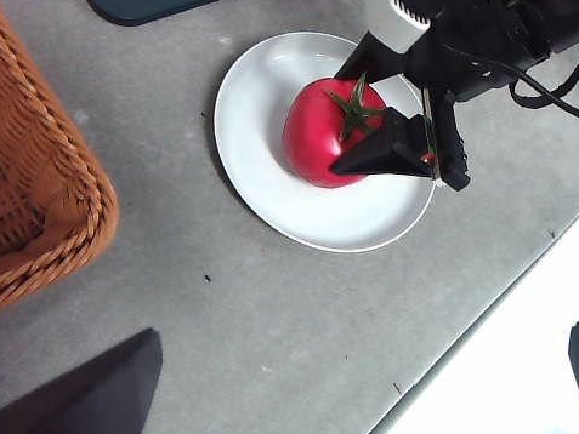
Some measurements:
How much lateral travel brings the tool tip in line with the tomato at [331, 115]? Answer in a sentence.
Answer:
The lateral offset of the tomato at [331, 115] from the gripper fingertips is 2.5 cm to the left.
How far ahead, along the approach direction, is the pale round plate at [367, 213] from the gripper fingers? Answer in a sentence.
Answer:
The gripper's remaining advance to be level with the pale round plate at [367, 213] is 30.6 cm.
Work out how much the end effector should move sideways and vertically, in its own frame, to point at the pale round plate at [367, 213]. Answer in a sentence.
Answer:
The sideways and vertical offset from the gripper's axis to the pale round plate at [367, 213] is 0.1 cm to the left and 8.8 cm down.
